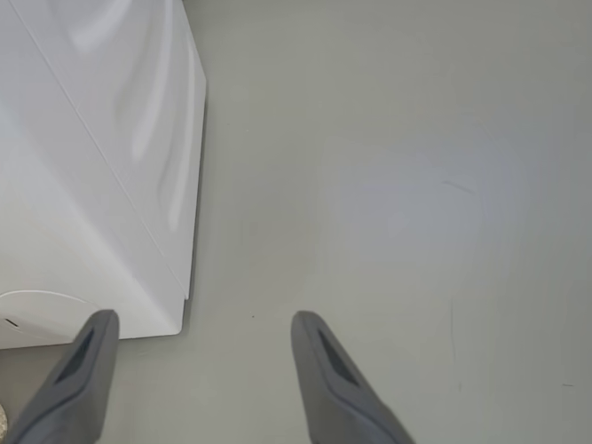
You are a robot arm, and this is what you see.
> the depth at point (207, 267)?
459 millimeters or so.
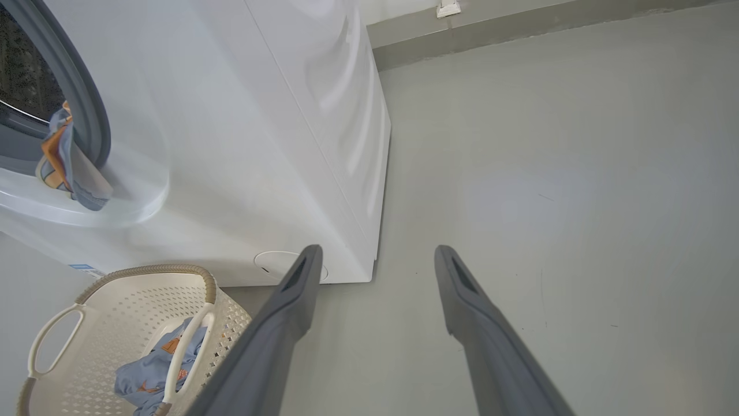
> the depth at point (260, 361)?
58 millimeters or so.
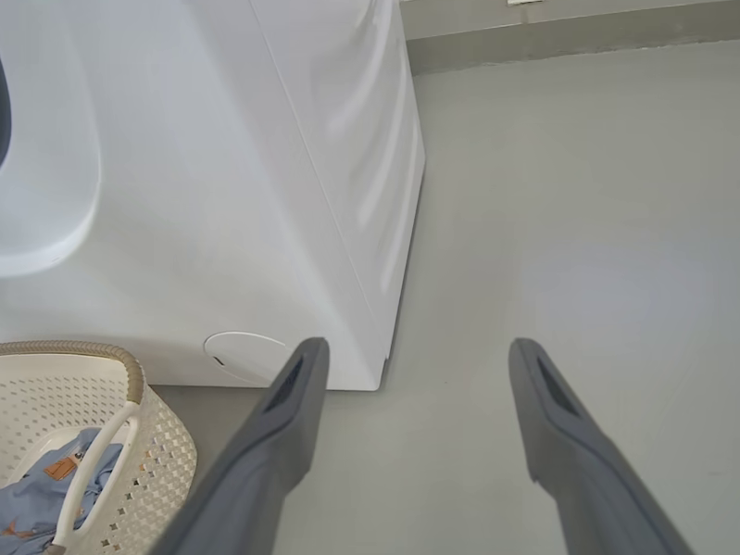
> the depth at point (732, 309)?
430 millimeters or so.
